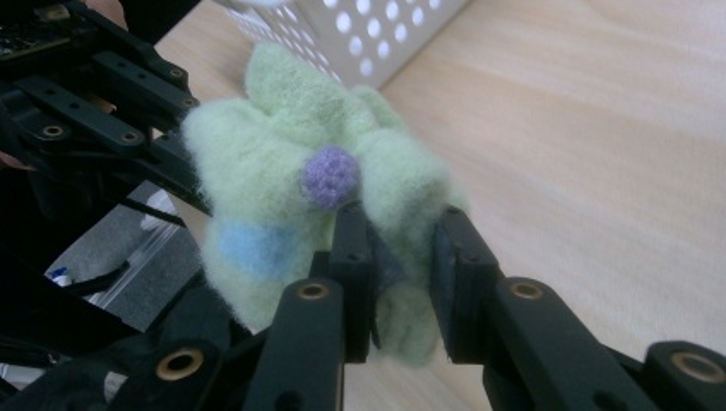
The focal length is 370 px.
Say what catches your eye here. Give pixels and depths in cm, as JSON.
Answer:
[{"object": "green cloth", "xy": [283, 180], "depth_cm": 9.2}]

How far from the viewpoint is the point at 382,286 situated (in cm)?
9.6

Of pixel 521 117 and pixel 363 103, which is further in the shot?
pixel 521 117

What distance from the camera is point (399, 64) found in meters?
0.236

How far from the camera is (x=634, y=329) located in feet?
0.411

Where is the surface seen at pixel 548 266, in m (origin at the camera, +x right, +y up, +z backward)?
(0.074, -0.024, -0.147)

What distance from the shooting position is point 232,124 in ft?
0.320

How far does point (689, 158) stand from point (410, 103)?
0.134 m

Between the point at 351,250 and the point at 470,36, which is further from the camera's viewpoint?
the point at 470,36

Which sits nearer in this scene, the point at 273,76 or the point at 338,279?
the point at 338,279

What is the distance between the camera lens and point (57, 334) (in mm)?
397

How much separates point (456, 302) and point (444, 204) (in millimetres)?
29

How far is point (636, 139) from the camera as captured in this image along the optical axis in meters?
0.155

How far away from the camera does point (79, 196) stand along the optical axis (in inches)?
8.42

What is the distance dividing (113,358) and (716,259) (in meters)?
0.418

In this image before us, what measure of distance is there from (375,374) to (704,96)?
0.583 feet

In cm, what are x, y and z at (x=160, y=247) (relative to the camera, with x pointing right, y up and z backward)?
(-71.6, -14.5, -131.5)

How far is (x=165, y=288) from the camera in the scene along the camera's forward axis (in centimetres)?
120.2
